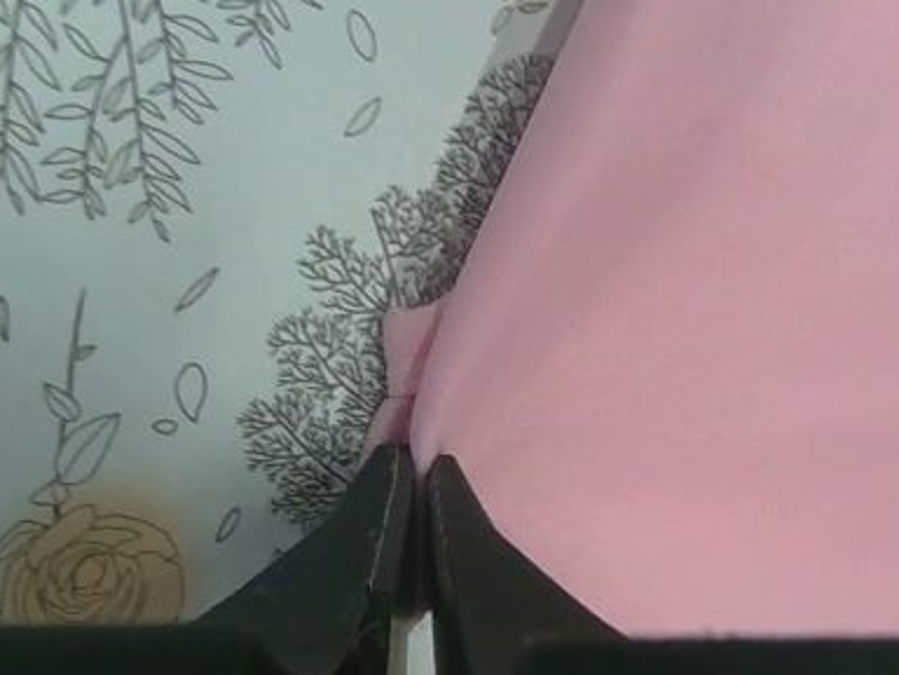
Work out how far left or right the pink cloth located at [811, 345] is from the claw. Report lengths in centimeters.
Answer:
7.3 to the right
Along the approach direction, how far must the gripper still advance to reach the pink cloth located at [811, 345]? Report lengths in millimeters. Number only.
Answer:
29
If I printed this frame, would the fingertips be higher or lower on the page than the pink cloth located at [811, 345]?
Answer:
lower
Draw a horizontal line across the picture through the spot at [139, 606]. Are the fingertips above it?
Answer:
yes
